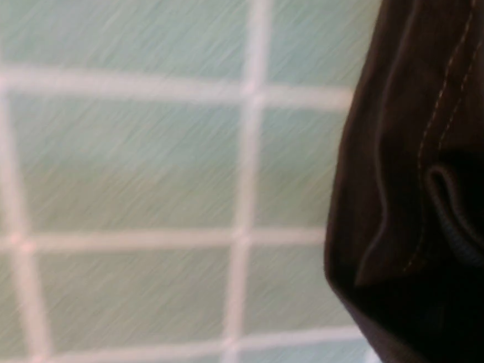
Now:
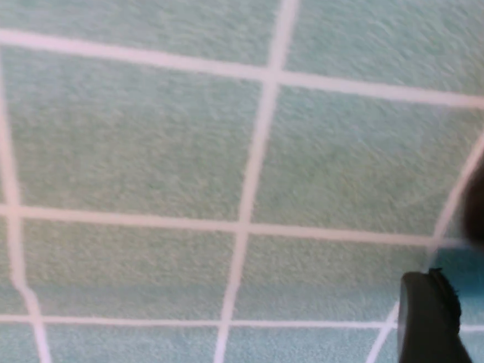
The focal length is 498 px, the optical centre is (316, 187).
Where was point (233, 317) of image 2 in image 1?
out of view
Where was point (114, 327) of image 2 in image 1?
out of view
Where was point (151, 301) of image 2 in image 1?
out of view
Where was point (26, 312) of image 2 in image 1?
out of view
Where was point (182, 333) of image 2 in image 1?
out of view
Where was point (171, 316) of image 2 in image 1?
out of view
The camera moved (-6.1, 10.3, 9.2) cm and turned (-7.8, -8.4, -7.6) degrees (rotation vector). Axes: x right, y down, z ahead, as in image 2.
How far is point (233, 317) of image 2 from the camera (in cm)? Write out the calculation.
Match in image 1: out of view, so can't triangulate
Estimated depth ~ 14.2 cm
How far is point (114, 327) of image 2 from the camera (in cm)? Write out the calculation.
Match in image 1: out of view, so can't triangulate
Estimated depth ~ 13.8 cm
